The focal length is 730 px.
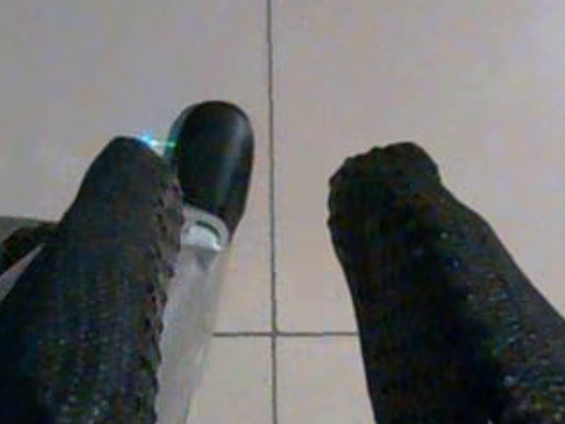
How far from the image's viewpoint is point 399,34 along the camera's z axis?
61.9 cm

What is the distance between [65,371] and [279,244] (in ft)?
1.910

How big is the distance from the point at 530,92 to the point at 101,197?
606 millimetres

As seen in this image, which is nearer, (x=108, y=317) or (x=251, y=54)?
(x=108, y=317)

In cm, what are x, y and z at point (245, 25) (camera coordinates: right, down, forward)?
(-3.2, -16.1, 61.4)

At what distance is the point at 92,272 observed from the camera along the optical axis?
7.0 centimetres

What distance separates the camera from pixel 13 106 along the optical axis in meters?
0.618

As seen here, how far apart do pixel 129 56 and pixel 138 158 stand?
0.554 m

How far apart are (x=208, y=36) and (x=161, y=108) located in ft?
0.244

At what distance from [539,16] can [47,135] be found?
0.437 metres

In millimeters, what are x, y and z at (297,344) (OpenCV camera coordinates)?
(12, 114, 660)

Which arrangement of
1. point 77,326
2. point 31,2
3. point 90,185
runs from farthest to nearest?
point 31,2 → point 90,185 → point 77,326

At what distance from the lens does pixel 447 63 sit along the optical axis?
625 millimetres

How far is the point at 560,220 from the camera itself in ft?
2.131

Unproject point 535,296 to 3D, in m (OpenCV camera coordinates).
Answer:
(0.024, 0.008, 0.073)

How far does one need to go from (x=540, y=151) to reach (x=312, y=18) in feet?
0.738

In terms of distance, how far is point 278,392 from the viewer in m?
0.668

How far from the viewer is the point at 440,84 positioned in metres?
0.627

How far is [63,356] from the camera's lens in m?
0.063

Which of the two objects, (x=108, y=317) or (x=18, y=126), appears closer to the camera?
(x=108, y=317)

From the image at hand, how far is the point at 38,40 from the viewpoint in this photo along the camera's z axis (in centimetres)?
61.1

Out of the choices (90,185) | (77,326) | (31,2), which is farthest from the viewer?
(31,2)

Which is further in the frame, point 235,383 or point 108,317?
point 235,383
